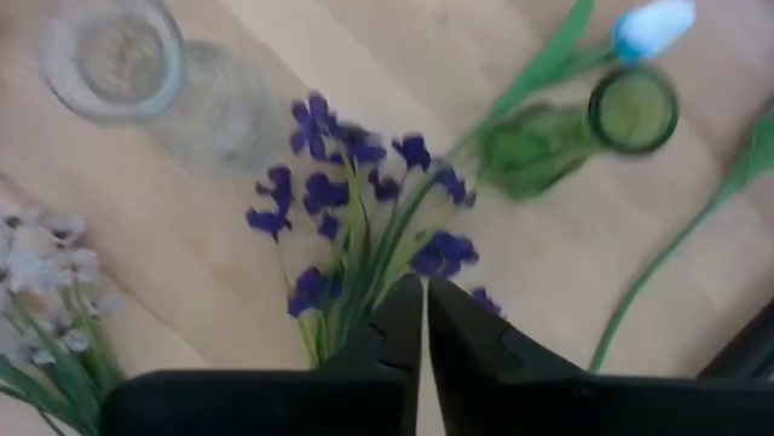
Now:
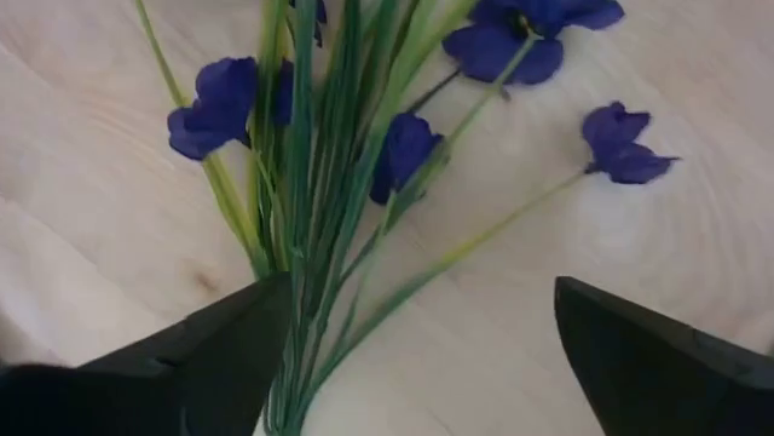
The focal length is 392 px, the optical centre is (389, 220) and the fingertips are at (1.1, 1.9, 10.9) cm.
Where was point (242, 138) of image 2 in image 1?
[315, 304]
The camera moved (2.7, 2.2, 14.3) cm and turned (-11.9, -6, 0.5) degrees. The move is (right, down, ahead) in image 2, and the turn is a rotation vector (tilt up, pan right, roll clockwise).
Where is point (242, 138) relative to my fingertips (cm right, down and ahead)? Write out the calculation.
Match in image 1: (315, 304)
Lens distortion: small
With the camera's turn undone = (315, 304) rotated by (11.9, 6, -0.5) degrees = (358, 221)
Shift in x = 358 - 242 = 116 px
Pixels from centre = 358 - 389 = -31 px
Depth = (focal length × move right - pixels from centre × move ahead) / shift = (392 × 2.7 - (-31) × 14.3) / 116 = (1058.4 - (-443.3)) / 116 = 1501.7 / 116 = 12.9 cm
Right of the camera = (x - centre x) × depth / focal length = (242 - 389) × 12.9 / 392 = -4.8 cm
Down from the camera = (y - centre y) × depth / focal length = (138 - 220) × 12.9 / 392 = -2.7 cm
Offset = (right, down, depth) - fingertips = (-4.8, -2.7, 12.9) - (1.1, 1.9, 10.9) = (-5.9, -4.6, 2.0) cm
Between the fingers? no
